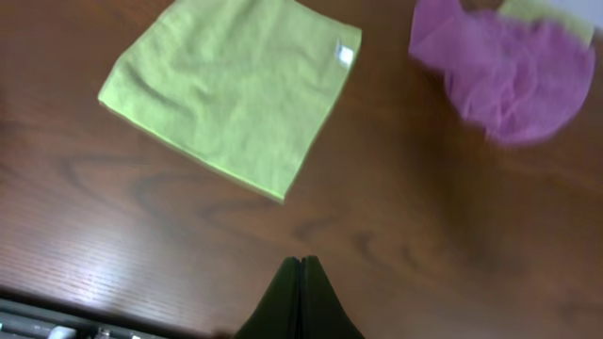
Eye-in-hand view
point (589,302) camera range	0.523 meters
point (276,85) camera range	0.468 meters
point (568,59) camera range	0.531 meters
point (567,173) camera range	0.552 meters
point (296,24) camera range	0.488 meters
